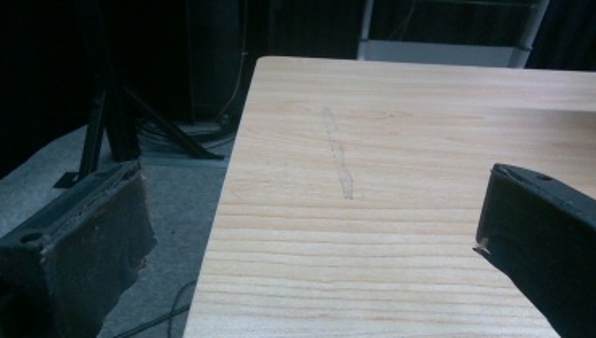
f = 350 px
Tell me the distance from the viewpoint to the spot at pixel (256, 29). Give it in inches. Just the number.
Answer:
45.8
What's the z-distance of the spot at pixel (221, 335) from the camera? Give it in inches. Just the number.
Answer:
5.4
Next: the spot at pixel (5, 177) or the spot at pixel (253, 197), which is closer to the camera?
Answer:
spot at pixel (253, 197)
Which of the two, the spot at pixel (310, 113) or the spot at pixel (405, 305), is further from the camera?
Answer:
spot at pixel (310, 113)
